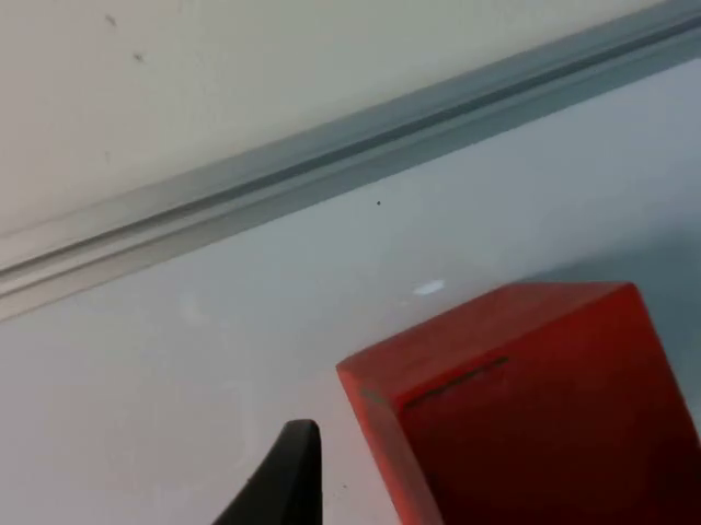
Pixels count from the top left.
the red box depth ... 121mm
